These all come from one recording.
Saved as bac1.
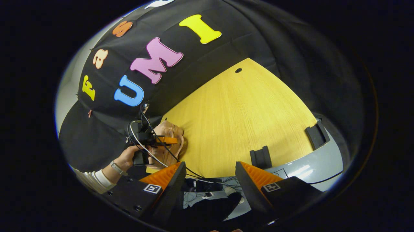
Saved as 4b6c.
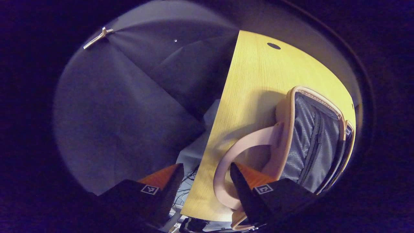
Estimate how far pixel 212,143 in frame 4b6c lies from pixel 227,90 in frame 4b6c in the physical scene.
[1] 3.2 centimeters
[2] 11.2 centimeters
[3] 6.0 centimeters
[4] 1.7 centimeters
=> [2]
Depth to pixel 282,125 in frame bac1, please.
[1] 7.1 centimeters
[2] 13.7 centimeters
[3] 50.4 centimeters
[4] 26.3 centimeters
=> [4]
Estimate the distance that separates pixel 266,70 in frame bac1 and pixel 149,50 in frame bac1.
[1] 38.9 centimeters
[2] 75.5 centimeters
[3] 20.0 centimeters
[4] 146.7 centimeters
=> [2]
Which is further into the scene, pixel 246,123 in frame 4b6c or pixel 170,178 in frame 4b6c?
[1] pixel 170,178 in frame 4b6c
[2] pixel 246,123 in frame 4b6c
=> [2]
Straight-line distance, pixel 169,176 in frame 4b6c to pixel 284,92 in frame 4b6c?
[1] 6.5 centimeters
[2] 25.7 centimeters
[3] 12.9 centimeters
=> [2]
